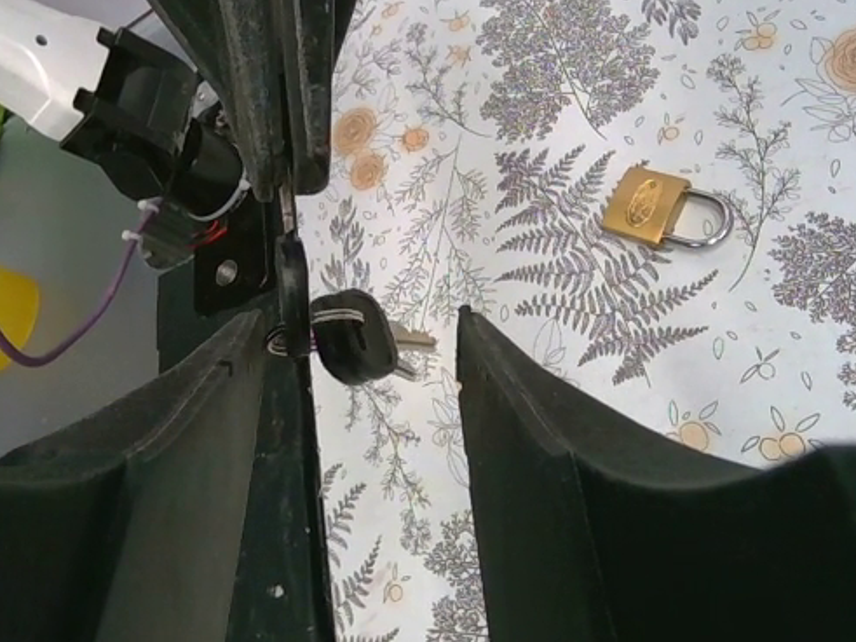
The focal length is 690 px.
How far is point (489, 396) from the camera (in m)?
0.109
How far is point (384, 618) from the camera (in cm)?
33.7
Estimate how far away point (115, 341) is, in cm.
54.4
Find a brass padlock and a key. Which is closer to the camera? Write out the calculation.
Brass padlock: pixel (647, 203), depth ≈ 33.9 cm
Key: pixel (356, 344), depth ≈ 13.7 cm
Depths: 13.7 < 33.9
Closer to the camera: key
